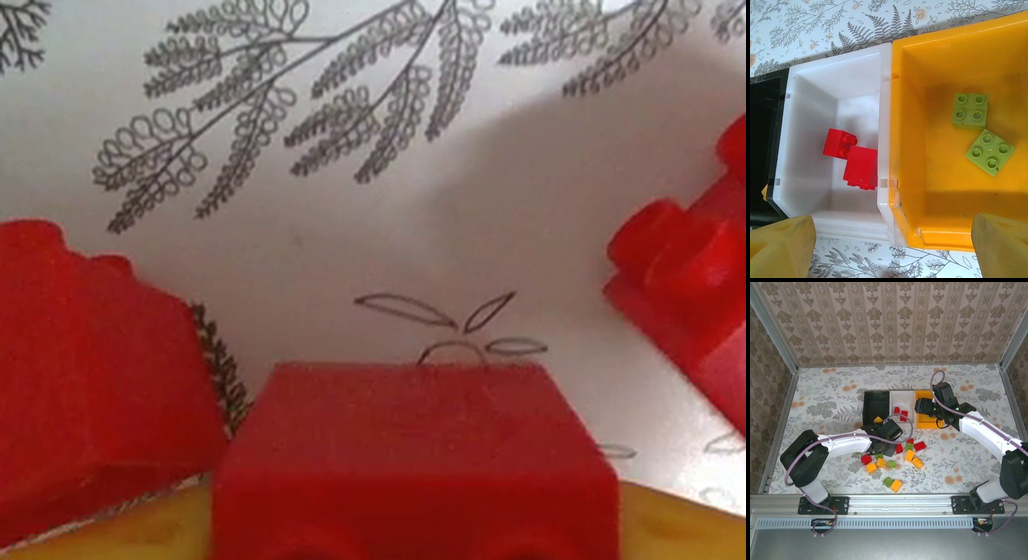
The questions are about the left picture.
<question>Please tell me the depth of the spot at pixel (x=88, y=105) as seen from the camera. Tell me briefly.</question>
<answer>The camera sees the spot at pixel (x=88, y=105) at a depth of 105 millimetres.</answer>
<question>Please tell me the depth of the red lego at (x=412, y=526) as seen from the camera. Tell me briefly.</question>
<answer>The camera sees the red lego at (x=412, y=526) at a depth of 72 millimetres.</answer>
<question>Please tell me the depth of the spot at pixel (x=388, y=234) as seen from the camera. Tell me briefly.</question>
<answer>The camera sees the spot at pixel (x=388, y=234) at a depth of 107 millimetres.</answer>
<question>Please tell me the depth of the spot at pixel (x=628, y=99) as seen from the camera. Tell me briefly.</question>
<answer>The camera sees the spot at pixel (x=628, y=99) at a depth of 103 millimetres.</answer>
<question>Please tell me the depth of the spot at pixel (x=353, y=185) as seen from the camera. Tell me briefly.</question>
<answer>The camera sees the spot at pixel (x=353, y=185) at a depth of 106 millimetres.</answer>
<question>Please tell me the depth of the spot at pixel (x=513, y=471) as seen from the camera. Tell me briefly.</question>
<answer>The camera sees the spot at pixel (x=513, y=471) at a depth of 72 millimetres.</answer>
<question>What is the depth value of the spot at pixel (x=55, y=528)? Tell me briefly.</question>
<answer>The estimated depth of the spot at pixel (x=55, y=528) from the camera is 97 millimetres.</answer>
